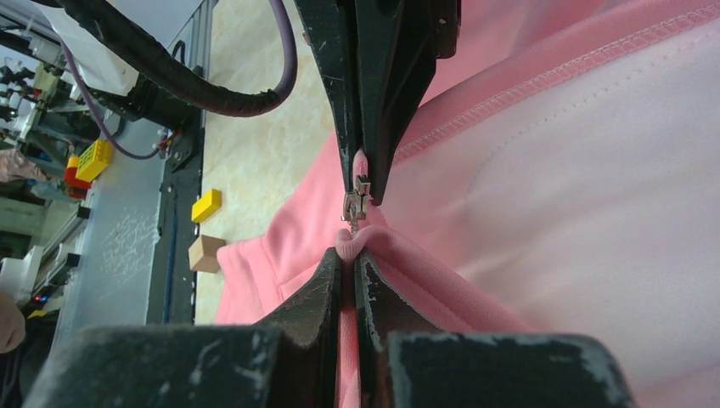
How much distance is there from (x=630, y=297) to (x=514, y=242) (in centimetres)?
5.4

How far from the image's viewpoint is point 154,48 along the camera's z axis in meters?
0.09

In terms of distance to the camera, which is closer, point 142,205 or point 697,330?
point 697,330

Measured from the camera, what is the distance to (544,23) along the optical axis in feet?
0.69

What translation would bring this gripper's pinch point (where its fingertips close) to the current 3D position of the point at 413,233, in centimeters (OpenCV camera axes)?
(3.4, -0.5, 5.9)

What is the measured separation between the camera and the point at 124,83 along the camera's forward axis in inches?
18.63

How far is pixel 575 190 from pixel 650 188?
0.088 feet

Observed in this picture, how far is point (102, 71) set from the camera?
1.478 feet

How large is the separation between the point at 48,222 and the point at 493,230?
571.1 cm

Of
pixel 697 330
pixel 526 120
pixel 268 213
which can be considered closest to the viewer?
pixel 697 330

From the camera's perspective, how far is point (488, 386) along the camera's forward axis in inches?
1.22

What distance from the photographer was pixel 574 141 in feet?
0.53

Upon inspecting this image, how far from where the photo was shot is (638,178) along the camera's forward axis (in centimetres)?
14.4

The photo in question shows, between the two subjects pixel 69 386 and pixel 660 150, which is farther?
pixel 660 150

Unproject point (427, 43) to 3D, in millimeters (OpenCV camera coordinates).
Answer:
(30, -72, 163)

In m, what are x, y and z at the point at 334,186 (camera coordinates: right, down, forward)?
(-0.022, -0.017, 0.311)

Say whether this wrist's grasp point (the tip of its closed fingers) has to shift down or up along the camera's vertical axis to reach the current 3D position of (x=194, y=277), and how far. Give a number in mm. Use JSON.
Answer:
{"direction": "down", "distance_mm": 68}

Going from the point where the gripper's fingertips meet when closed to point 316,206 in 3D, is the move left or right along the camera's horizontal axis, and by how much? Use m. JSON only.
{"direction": "left", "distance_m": 0.034}

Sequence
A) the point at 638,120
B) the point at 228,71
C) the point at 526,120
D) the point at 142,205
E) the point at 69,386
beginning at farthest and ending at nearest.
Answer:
the point at 142,205, the point at 228,71, the point at 526,120, the point at 638,120, the point at 69,386

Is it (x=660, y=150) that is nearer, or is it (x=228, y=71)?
(x=660, y=150)

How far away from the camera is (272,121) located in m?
0.44

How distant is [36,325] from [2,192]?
15.083ft

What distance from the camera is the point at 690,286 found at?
11.8cm

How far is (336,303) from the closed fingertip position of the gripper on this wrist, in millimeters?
53

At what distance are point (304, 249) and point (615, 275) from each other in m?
0.23

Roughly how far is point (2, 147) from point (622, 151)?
4438 millimetres

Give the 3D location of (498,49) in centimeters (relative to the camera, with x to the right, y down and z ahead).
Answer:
(8.8, -9.9, 23.1)
